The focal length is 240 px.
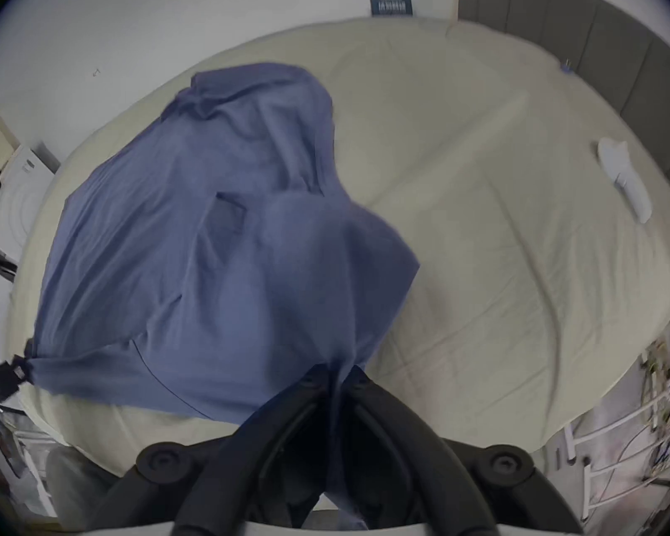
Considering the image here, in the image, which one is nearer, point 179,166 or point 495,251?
point 495,251

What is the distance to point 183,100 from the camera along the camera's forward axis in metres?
0.25

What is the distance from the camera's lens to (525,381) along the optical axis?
119mm

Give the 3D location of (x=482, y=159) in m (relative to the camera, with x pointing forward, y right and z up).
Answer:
(0.194, 0.149, 0.109)

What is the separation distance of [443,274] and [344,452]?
0.424ft

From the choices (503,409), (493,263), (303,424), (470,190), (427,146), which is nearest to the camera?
(303,424)

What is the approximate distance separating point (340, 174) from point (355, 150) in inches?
1.41

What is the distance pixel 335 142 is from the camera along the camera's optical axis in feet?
0.74

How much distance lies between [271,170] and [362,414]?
0.619ft

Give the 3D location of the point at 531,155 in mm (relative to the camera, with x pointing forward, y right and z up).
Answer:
(190, 225, 128)

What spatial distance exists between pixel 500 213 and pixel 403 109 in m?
0.17

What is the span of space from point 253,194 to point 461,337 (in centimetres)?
18.8

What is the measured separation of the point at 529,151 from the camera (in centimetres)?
19.3

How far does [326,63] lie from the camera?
33.1cm

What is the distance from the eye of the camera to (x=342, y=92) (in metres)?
0.27

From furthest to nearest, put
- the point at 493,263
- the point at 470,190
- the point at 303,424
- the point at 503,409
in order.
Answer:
the point at 470,190
the point at 493,263
the point at 503,409
the point at 303,424

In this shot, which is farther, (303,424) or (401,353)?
(401,353)

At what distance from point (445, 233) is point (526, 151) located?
0.17 m

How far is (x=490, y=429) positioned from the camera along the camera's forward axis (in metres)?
0.11

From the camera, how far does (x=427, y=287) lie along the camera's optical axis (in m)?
0.16

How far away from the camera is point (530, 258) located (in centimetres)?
15.1

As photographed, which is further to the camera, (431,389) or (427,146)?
(427,146)

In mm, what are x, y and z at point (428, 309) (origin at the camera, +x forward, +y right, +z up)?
(150, 62, -28)
